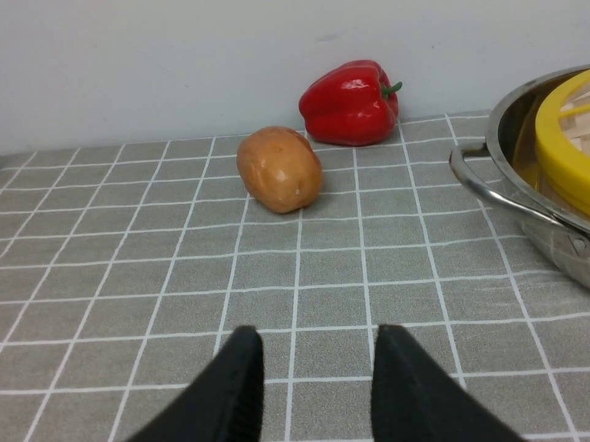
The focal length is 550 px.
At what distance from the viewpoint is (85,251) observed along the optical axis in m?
0.429

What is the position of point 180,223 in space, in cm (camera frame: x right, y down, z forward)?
(-9.2, 0.2, 44.9)

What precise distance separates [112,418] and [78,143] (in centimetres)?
38.7

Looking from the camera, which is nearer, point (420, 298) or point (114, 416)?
point (114, 416)

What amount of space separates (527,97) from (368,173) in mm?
139

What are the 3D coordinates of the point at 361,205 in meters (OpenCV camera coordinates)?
(0.053, -0.013, 0.445)

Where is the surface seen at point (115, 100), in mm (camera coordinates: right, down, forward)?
(-183, -123, 576)

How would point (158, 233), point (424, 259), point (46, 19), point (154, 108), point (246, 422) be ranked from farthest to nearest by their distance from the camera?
point (154, 108)
point (46, 19)
point (158, 233)
point (424, 259)
point (246, 422)

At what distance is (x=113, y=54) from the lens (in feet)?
1.790

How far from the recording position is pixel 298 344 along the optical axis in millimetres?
325

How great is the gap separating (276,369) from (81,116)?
0.396 meters

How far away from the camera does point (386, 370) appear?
0.101 metres

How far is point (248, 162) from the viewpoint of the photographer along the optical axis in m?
0.434

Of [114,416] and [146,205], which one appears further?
[146,205]

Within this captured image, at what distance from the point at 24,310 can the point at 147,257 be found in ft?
0.284

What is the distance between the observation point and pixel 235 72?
55.5cm

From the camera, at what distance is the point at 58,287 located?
1.289 ft

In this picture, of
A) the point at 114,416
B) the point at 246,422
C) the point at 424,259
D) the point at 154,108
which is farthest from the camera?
the point at 154,108

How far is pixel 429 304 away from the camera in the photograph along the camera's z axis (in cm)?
34.3

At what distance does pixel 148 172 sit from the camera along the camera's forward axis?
533mm

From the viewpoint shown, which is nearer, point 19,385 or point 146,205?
point 19,385

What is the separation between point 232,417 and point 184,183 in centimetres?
44.2
